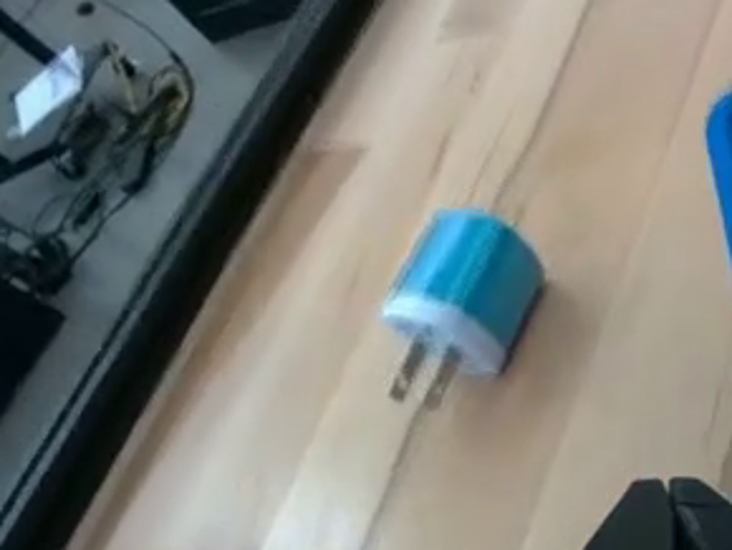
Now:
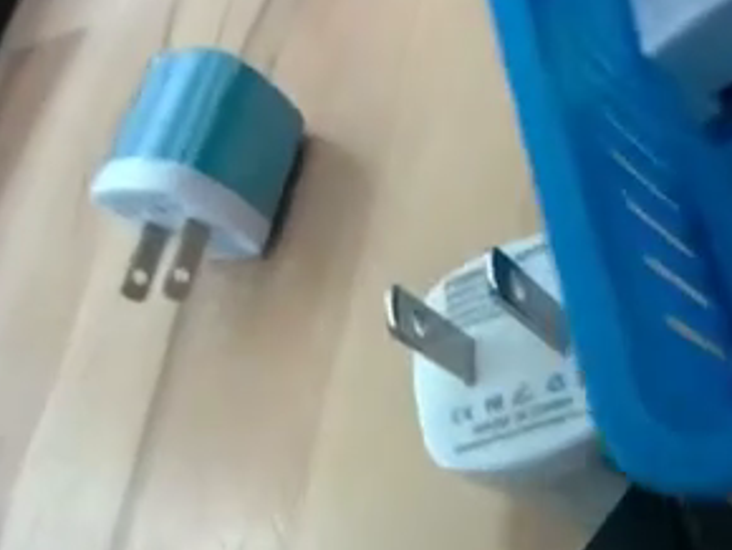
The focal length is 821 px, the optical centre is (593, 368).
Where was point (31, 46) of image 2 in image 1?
[322, 151]
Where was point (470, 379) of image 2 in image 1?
hidden
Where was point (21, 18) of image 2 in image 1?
[316, 124]
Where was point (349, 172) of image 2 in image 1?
[576, 317]
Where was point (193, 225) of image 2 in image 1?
[451, 351]
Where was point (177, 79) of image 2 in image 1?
[454, 235]
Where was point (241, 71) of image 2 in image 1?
[503, 234]
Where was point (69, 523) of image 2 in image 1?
out of view
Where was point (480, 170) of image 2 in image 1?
[687, 343]
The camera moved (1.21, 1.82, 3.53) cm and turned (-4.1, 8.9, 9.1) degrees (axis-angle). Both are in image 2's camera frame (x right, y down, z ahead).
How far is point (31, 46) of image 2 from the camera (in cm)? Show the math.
In image 1: (322, 151)
Lens distortion: too large to triangulate
Estimated depth ~ 26.5 cm
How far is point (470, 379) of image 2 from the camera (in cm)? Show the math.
In image 1: hidden, so can't triangulate
Estimated depth ~ 11.8 cm
